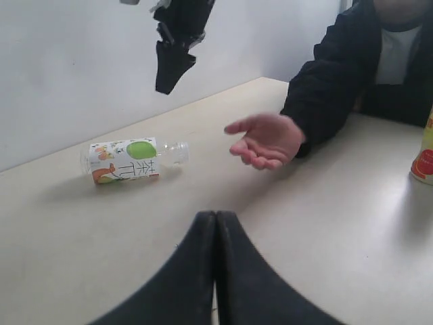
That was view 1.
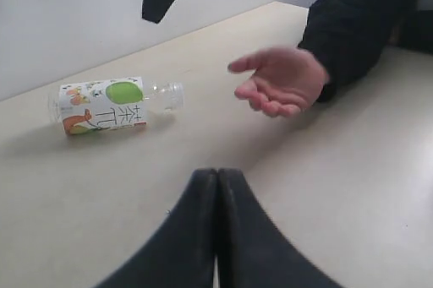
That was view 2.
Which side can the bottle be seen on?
left

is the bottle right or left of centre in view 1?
left

